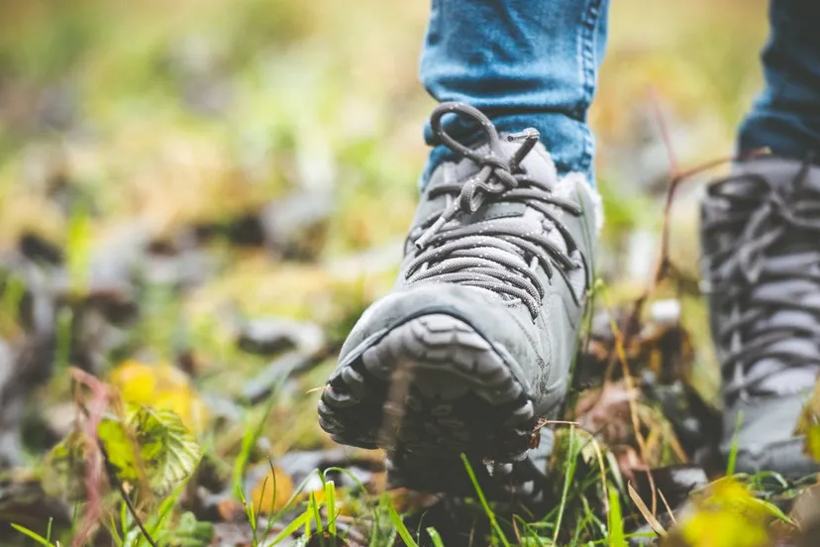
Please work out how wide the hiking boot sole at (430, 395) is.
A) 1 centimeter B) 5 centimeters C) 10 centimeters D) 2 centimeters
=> C
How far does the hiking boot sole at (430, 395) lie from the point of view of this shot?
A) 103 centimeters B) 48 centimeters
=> B
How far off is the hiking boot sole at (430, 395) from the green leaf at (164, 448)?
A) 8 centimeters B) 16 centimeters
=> B
